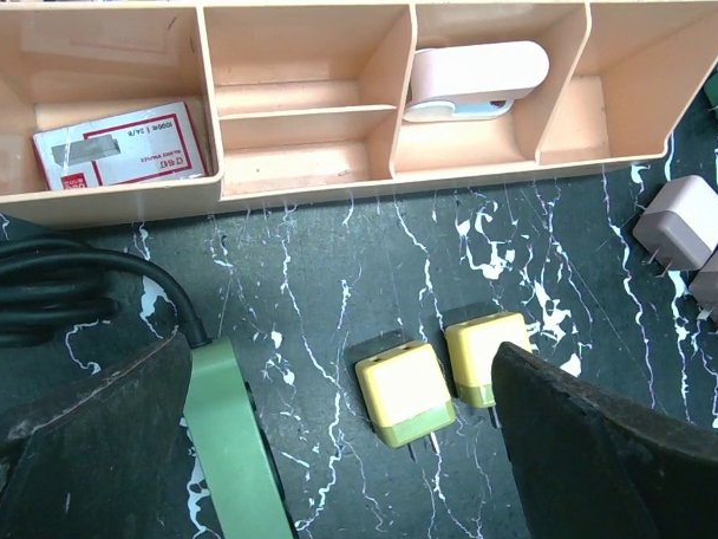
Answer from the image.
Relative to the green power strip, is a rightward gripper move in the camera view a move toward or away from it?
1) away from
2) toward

1

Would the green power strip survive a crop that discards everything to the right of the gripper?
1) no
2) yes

2

